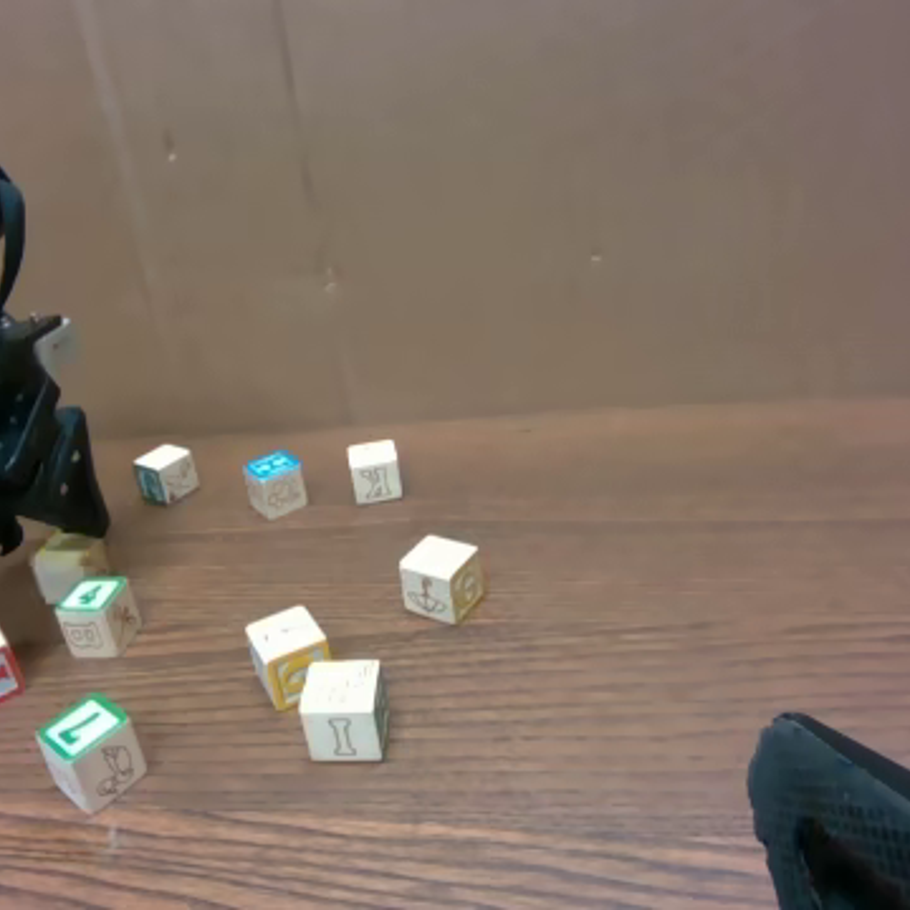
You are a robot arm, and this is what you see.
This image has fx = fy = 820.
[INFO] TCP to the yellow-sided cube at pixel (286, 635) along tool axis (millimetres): 233
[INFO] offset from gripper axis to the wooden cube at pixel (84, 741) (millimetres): left: 113 and down: 172
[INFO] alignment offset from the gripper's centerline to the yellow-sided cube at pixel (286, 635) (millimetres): left: 36 and down: 160
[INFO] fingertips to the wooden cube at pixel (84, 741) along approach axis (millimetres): 178
